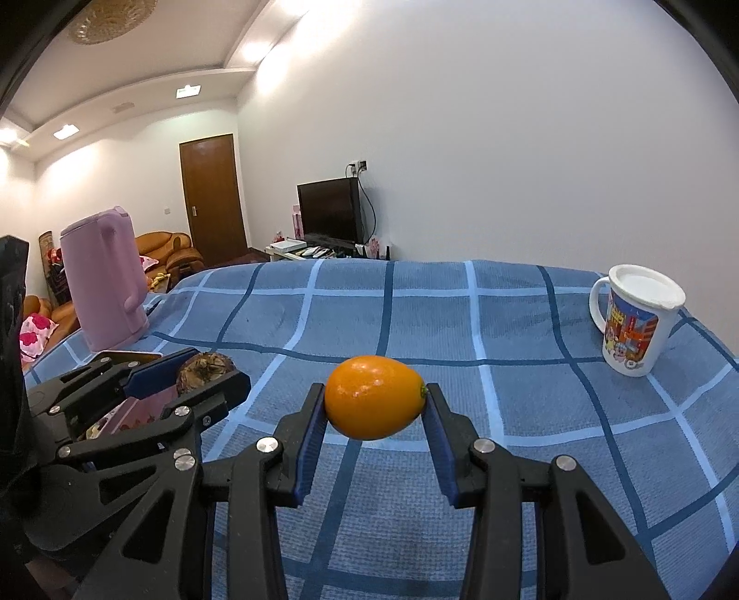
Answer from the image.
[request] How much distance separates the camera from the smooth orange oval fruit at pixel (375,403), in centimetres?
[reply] around 9.9 centimetres
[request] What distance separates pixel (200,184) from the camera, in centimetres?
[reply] around 333.5 centimetres
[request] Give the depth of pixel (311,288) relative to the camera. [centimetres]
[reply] around 37.6 centimetres
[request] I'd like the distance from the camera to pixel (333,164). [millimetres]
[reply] around 1918 millimetres
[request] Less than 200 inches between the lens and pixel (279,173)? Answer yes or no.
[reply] yes
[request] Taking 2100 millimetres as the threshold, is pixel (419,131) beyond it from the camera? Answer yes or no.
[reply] no
